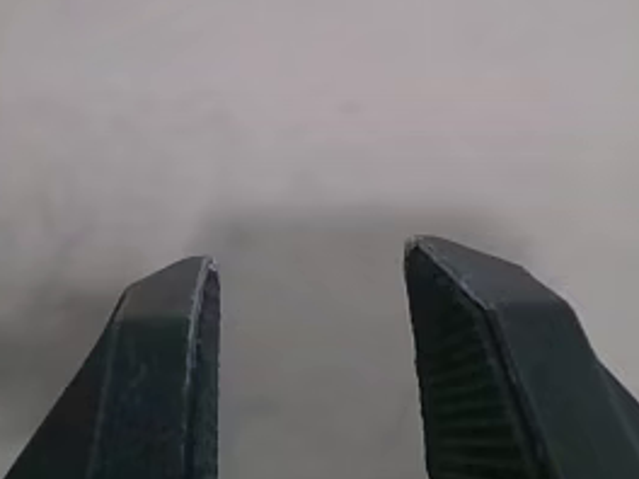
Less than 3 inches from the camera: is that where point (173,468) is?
yes
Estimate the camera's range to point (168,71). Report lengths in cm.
17.0 centimetres
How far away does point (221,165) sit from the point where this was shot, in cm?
15.7 centimetres
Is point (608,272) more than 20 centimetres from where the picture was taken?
no
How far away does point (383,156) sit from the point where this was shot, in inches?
6.2 inches
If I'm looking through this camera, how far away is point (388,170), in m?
0.155 metres
